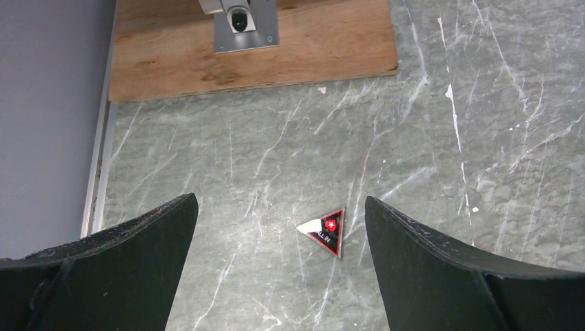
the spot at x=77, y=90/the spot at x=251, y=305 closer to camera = spot at x=251, y=305
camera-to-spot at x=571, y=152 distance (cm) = 38
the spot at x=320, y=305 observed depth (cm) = 37
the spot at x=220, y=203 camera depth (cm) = 41
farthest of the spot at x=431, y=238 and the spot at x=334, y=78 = spot at x=334, y=78
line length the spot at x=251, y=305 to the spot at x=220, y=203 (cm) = 14
